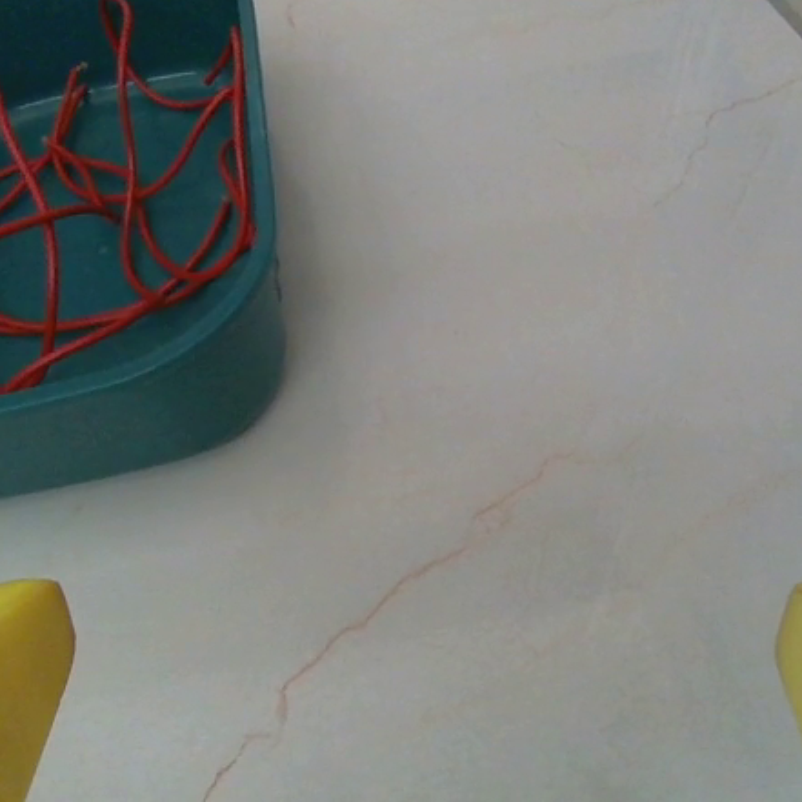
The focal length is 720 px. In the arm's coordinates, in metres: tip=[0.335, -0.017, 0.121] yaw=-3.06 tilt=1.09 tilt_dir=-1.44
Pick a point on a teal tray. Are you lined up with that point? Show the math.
Teal tray: pixel (177, 384)
Where the gripper would land if lowered straight down: (454, 744)
Gap right in the image: about -0.071 m
Gap up in the image: about 0.080 m
Image right, in the arm's axes = (cos(yaw), sin(yaw)) = (cos(-3.06), sin(-3.06)) = (-0.997, -0.082)
Image up, in the arm's axes = (-sin(yaw), cos(yaw)) = (0.082, -0.997)
Move = gap right * image right + gap up * image up = -0.071 * (-0.997, -0.082) + 0.080 * (0.082, -0.997) = (0.077, -0.074) m
New position = tip + move = (0.335, -0.017) + (0.077, -0.074) = (0.412, -0.091) m
Length of the move = sqrt(0.077^2 + (-0.074)^2) = 0.107 m
Lined up (within 0.02 m)? 0.107 >= 0.02, so no
